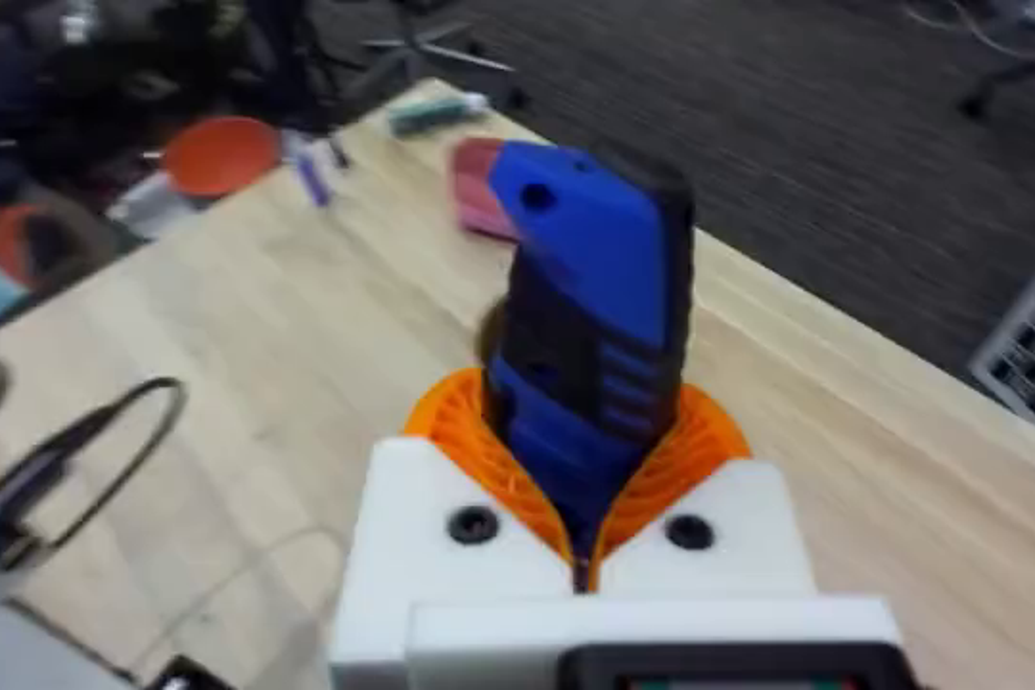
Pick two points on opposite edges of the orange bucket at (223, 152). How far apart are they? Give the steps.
True size ≈ 15.3 cm
Edge pixels: (169, 176), (275, 132)
Size in pixels = sqrt((275 - 169)^2 + (176 - 132)^2) = 115 px
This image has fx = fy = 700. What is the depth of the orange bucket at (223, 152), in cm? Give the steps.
Depth = focal length * true size / size in pixels = 700 * 15.3 / 115 = 93.1 cm
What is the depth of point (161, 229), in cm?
107.1
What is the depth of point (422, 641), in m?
0.098
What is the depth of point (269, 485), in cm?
63.5
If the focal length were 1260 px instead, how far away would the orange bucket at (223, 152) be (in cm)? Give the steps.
Depth = focal length * true size / size in pixels = 1260 * 15.3 / 115 = 167.6 cm
